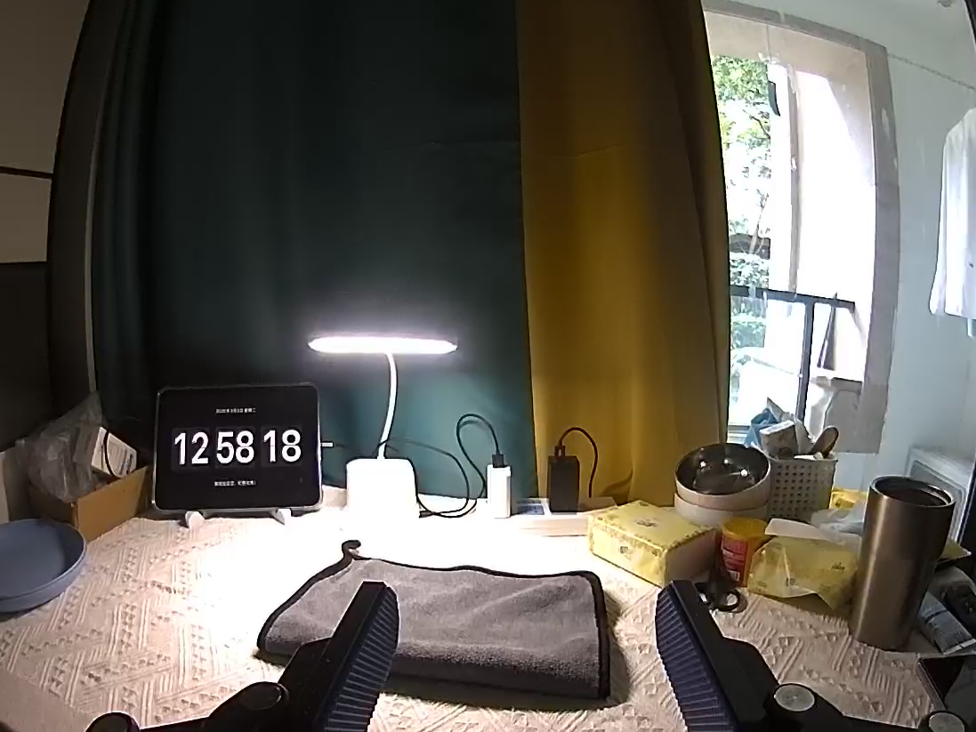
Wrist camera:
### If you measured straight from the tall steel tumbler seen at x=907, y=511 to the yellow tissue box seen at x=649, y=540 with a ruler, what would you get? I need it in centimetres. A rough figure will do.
27 cm.

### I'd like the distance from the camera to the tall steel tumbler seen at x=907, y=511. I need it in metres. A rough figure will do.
0.38 m.

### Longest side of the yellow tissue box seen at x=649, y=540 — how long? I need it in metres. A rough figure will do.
0.15 m.

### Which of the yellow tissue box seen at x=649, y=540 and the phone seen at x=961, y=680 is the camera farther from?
The yellow tissue box.

